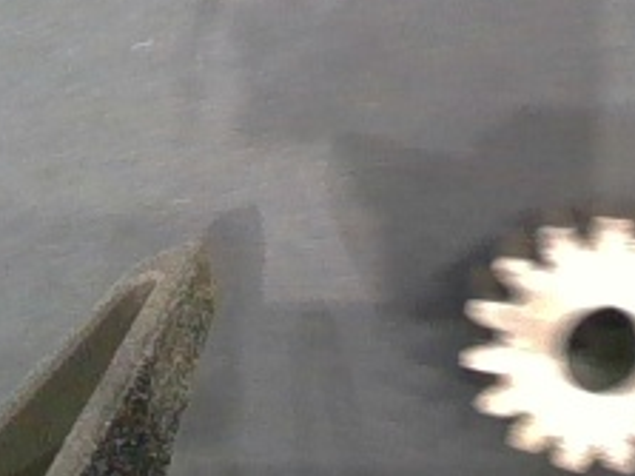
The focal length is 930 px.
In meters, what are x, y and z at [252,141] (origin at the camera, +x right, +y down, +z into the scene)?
(-0.010, -0.016, 0.166)

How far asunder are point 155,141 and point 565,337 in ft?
0.257

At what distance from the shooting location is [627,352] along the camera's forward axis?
0.469 feet

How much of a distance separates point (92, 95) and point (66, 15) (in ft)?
0.044

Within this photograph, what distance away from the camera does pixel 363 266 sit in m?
0.167

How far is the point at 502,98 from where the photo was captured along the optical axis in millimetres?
157

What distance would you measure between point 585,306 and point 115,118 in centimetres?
8.7

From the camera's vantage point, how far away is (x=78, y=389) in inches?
3.94

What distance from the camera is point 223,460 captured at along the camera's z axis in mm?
180

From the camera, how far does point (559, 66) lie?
0.505 feet

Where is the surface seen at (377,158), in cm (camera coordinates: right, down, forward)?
(1.1, -1.4, 16.3)

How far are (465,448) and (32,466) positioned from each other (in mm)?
98

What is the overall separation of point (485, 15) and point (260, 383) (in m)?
0.078

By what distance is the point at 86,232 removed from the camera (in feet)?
0.573

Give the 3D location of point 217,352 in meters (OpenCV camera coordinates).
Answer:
(-0.018, 0.021, 0.176)

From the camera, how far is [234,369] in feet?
0.577

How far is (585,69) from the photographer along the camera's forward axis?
153 millimetres
